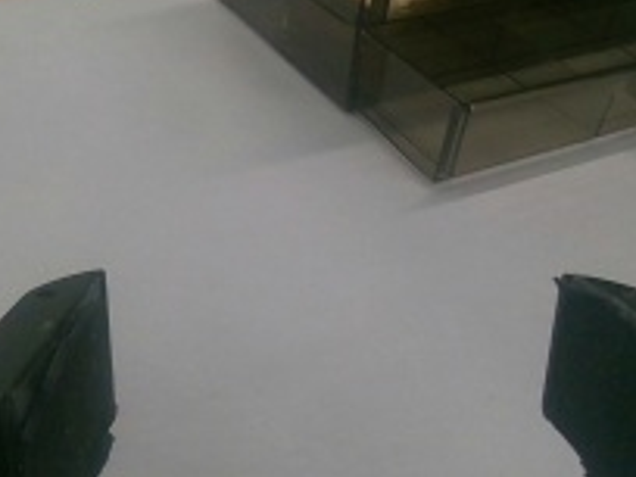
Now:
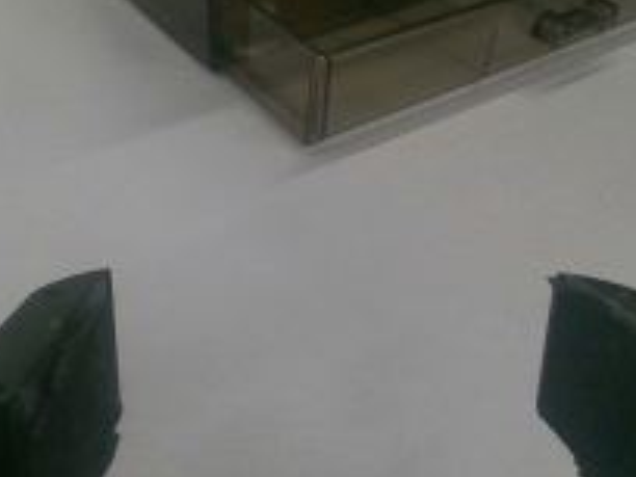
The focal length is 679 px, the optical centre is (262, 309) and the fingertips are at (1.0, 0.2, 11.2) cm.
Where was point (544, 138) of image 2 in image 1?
out of view
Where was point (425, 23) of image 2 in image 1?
[550, 84]
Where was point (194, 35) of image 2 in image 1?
[333, 78]
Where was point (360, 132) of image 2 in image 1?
[482, 175]
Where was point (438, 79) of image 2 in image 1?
[554, 134]
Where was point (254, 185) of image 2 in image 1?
[385, 214]
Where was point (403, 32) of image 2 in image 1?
[531, 90]
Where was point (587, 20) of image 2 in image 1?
out of view
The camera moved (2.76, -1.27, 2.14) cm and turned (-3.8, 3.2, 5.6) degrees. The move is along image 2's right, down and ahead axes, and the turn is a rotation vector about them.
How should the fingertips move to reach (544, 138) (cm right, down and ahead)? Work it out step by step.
Same point in image 1: out of view, so can't triangulate
Depth ≈ 22.9 cm
Right of the camera = (x − centre x) × depth / focal length = (544 − 262) × 22.9 / 679 = 9.5 cm
Down from the camera = (y − centre y) × depth / focal length = (138 − 309) × 22.9 / 679 = -5.8 cm
From the fingertips = (right, down, depth) − fingertips = (9.5, -5.8, 22.9) − (1.0, 0.2, 11.2) = (8.5, -6.0, 11.7) cm
Would closing now pinch that exact spot? no
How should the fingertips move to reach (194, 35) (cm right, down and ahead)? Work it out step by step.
Same point in image 1: (333, 78)
Lens distortion: small
Corrected for the turn = (333, 78) rotated by (3.8, -3.2, -5.6) degrees = (271, 23)
Disparity in x = 271 − 194 = 77 px
Pixels from centre = 271 − 262 = 9 px
Depth = (focal length × move right − pixels from centre × move ahead) / disparity = (679 × 2.76 − 9 × 2.14) / 77 = (1874.04 − 19.26) / 77 = 1854.78 / 77 = 24.1 cm
Right of the camera = (x − centre x) × depth / focal length = (194 − 262) × 24.1 / 679 = -2.4 cm
Down from the camera = (y − centre y) × depth / focal length = (35 − 309) × 24.1 / 679 = -9.7 cm
From the fingertips = (right, down, depth) − fingertips = (-2.4, -9.7, 24.1) − (1.0, 0.2, 11.2) = (-3.4, -9.9, 12.9) cm
Would closing now pinch that exact spot? no
